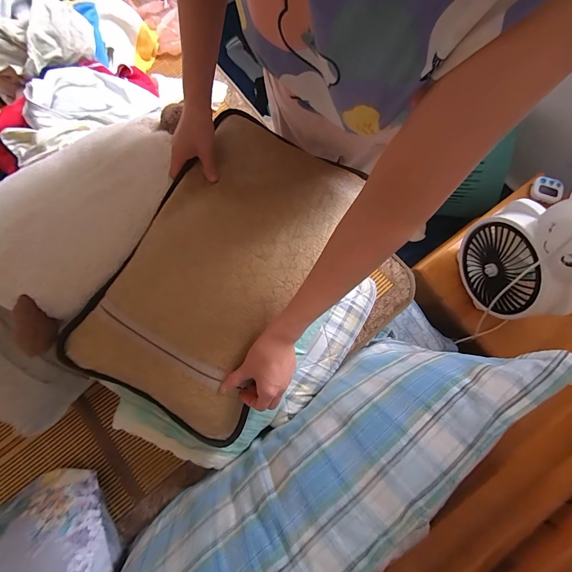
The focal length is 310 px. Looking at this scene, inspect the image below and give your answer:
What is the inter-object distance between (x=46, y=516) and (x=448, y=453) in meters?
0.647

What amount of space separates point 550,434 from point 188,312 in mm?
509

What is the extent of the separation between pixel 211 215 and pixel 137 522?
0.603m

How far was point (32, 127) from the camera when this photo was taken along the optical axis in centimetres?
67.6

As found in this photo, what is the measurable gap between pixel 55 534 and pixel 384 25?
80.0cm

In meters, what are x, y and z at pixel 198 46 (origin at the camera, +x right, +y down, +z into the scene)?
(-0.116, -0.317, 0.410)

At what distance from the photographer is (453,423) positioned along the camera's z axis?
0.334m

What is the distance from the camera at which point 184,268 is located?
1.464 feet

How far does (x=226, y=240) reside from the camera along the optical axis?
45.5cm

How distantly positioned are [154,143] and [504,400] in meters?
0.613

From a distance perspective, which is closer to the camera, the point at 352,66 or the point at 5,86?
the point at 352,66

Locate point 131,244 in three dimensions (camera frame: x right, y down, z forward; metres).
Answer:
(-0.238, -0.063, 0.476)

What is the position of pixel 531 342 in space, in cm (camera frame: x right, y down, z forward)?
(56.7, 13.2, 71.4)

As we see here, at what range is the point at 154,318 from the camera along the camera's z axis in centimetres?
43.0

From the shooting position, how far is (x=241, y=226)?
0.458m

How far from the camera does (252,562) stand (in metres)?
0.330

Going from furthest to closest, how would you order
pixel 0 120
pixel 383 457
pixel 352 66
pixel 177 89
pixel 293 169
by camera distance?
pixel 177 89 > pixel 0 120 > pixel 293 169 > pixel 383 457 > pixel 352 66

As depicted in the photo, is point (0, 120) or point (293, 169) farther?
point (0, 120)

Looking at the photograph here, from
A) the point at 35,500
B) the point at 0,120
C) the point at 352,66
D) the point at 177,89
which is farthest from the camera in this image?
the point at 177,89

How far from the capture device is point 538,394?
0.321m

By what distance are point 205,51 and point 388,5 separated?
0.971ft

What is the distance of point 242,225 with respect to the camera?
1.505ft

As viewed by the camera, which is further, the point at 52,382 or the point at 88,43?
the point at 88,43
